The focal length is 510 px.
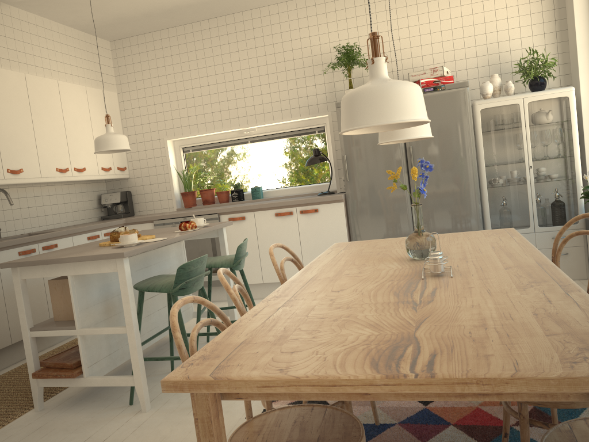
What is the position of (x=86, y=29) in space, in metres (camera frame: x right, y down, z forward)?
(-2.12, -1.92, 5.21)

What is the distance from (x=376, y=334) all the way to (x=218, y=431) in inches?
15.9

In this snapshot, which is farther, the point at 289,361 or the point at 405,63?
the point at 405,63

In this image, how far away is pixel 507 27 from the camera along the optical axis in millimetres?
4605

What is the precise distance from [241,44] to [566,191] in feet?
11.1

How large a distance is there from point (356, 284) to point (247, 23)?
427 cm

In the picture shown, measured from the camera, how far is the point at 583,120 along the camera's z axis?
4.31m

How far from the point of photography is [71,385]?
2.81 m

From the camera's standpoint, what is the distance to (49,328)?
9.24 ft

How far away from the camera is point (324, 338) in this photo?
1157 mm

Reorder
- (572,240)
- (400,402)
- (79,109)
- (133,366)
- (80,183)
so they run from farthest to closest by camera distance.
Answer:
1. (80,183)
2. (79,109)
3. (572,240)
4. (133,366)
5. (400,402)

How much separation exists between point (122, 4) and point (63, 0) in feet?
1.66

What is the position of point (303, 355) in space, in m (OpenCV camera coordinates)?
(0.02, 0.29, 1.06)

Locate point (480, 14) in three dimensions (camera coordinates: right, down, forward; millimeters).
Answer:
(1698, -1848, 4656)

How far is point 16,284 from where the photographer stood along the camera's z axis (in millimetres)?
2830

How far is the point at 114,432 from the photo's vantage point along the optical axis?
2507mm

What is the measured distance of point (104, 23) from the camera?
5105mm

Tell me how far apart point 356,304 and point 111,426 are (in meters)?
1.79

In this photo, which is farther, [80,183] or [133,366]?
[80,183]

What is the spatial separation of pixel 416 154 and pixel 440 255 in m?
2.93

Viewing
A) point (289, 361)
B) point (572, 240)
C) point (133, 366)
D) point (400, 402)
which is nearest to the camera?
point (289, 361)

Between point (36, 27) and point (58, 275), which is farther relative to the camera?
point (36, 27)

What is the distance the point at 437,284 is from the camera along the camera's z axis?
60.4 inches
